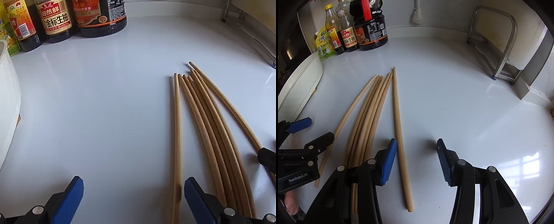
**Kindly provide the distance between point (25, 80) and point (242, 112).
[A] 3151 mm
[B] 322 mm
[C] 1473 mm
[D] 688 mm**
[B]

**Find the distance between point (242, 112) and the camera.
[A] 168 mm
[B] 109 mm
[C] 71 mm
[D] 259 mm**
[A]

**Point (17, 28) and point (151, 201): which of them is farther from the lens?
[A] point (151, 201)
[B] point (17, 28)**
[B]

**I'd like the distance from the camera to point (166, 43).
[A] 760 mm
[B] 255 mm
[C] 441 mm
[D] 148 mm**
[B]

